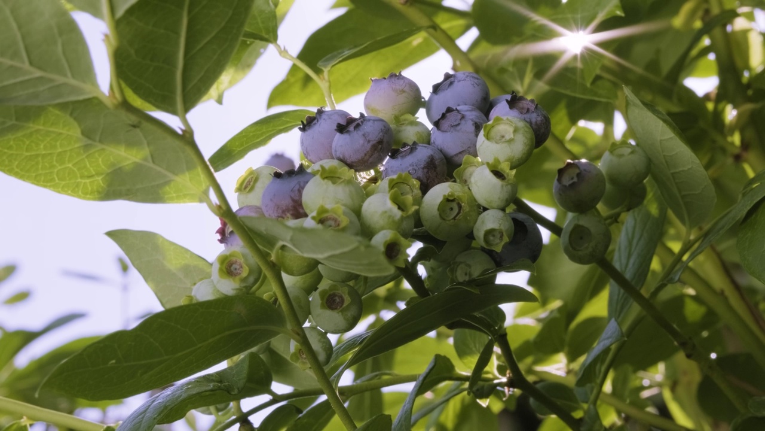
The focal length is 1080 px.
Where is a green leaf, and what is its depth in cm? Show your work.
Position in the image: (168, 346)
Edge pixels: (46, 386), (278, 310)
Apparent span = √((278 - 46)² + (386 - 310)²) = 244 px
Real span ≈ 4.9 cm
Depth = focal length · real span / apparent span = 1080 · 4.9 / 244 = 21.7 cm
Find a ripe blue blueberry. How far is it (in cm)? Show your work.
Position in the image: (456, 94)
Edge pixels: (425, 104), (486, 84)
Apparent span = √((486 - 425)² + (104 - 84)²) = 64 px
Real span ≈ 1.5 cm
Depth = focal length · real span / apparent span = 1080 · 1.5 / 64 = 25.3 cm
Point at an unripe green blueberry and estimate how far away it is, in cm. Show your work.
Position in the image: (333, 190)
Edge pixels: (303, 191), (363, 190)
Apparent span = √((363 - 303)² + (191 - 190)²) = 60 px
Real span ≈ 1.2 cm
Depth = focal length · real span / apparent span = 1080 · 1.2 / 60 = 21.6 cm
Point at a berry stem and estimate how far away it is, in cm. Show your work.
Position in the image: (651, 313)
Edge pixels: (516, 198), (745, 403)
Apparent span = √((745 - 516)² + (403 - 198)²) = 307 px
Real span ≈ 8.2 cm
Depth = focal length · real span / apparent span = 1080 · 8.2 / 307 = 28.8 cm
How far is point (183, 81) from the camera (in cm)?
21.9
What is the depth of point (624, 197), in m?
0.291
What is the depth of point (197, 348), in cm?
22.2
